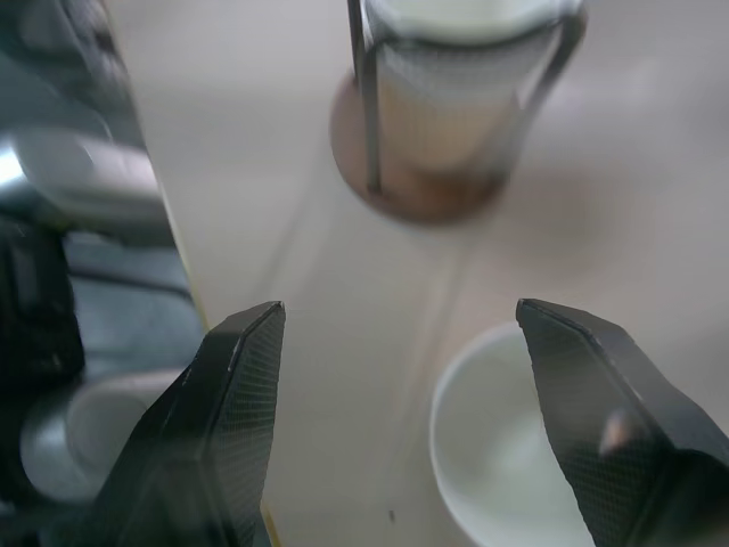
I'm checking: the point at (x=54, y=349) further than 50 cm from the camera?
no
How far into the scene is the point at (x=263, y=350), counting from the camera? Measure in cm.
about 8.6 cm
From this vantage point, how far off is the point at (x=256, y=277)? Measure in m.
about 0.241 m
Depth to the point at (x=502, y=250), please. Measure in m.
about 0.241 m
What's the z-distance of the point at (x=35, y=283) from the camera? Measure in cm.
about 34.1 cm
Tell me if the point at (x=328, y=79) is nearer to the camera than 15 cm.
no
